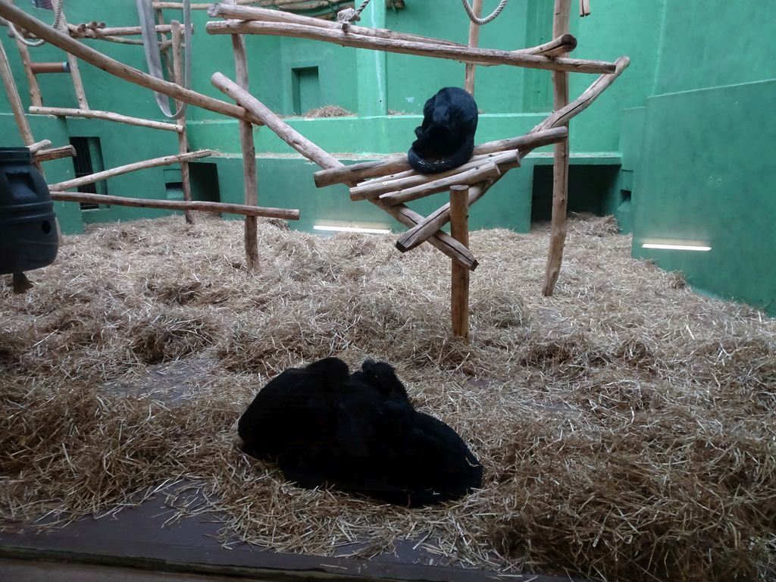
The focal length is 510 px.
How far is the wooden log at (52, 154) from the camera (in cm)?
459.0
